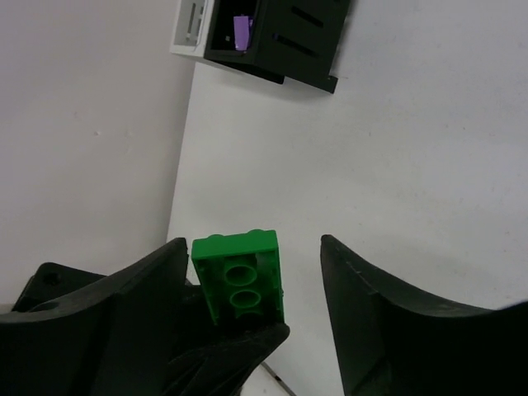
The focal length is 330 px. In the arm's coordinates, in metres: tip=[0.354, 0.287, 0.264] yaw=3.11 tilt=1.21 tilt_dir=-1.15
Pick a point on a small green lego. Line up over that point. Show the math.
Small green lego: at (237, 267)
Going straight down, the gripper lands at: (452, 239)
Gap right in the picture: about 0.012 m, after correcting for the viewing angle (in raw pixels, the point is left of the landing spot)
Gap up in the picture: about -0.010 m
Picture right, in the arm's axes = (cos(yaw), sin(yaw)) = (cos(3.11), sin(3.11)) = (-1.000, 0.032)
Picture up, in the arm's axes = (-sin(yaw), cos(yaw)) = (-0.032, -1.000)
Move = gap right * picture right + gap up * picture up = 0.012 * (-1.000, 0.032) + (-0.010) * (-0.032, -1.000) = (-0.012, 0.010) m
New position = tip + move = (0.354, 0.287) + (-0.012, 0.010) = (0.342, 0.297) m
Distance to move = sqrt((-0.012)^2 + 0.010^2) = 0.016 m
Lined up already (within 0.02 m)? 0.016 < 0.02, so yes
